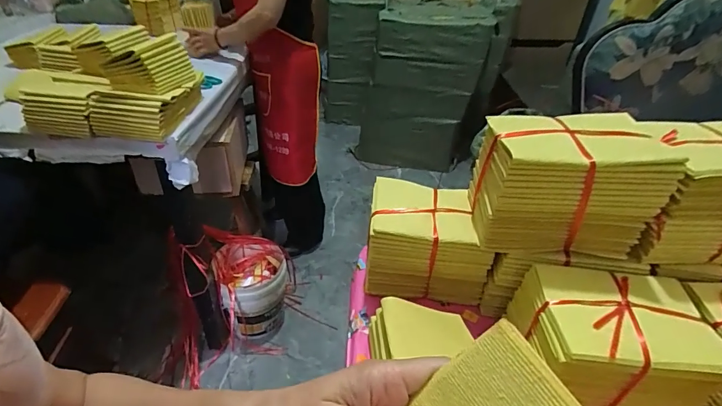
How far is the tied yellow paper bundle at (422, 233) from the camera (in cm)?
59.1
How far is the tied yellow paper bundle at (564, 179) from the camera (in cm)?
48.1
